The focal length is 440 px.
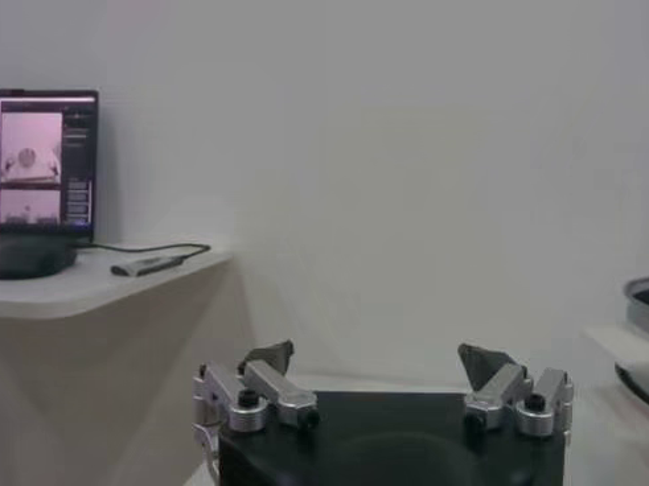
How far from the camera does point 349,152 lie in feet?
2.179

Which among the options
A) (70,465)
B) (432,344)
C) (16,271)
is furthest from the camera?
(70,465)

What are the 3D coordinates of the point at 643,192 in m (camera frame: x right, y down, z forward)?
(0.452, -0.072, 0.576)

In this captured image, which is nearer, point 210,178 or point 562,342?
point 562,342

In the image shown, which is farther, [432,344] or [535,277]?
[432,344]

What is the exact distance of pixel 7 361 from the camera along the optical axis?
0.856 metres

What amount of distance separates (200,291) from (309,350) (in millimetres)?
209

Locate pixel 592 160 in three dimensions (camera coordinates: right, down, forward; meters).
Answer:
(0.383, -0.118, 0.587)

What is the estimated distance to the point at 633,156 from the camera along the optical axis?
574mm

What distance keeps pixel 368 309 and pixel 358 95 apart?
1.078 ft

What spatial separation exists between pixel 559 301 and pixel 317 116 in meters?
0.459

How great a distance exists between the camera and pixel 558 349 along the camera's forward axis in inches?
24.61

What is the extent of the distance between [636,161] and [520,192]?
164 millimetres

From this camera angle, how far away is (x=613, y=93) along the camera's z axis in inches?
22.51

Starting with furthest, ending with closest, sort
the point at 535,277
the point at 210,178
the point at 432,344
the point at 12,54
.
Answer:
the point at 12,54
the point at 210,178
the point at 432,344
the point at 535,277

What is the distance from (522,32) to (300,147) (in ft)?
1.186

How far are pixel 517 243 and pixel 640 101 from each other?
0.845 ft

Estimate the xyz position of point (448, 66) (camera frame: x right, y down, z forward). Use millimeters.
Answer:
(181, -256, 618)

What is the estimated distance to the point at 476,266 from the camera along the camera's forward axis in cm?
63.9

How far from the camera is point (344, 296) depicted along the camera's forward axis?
2.270 feet

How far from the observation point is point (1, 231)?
0.752 m

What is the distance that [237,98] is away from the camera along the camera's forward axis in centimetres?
69.6
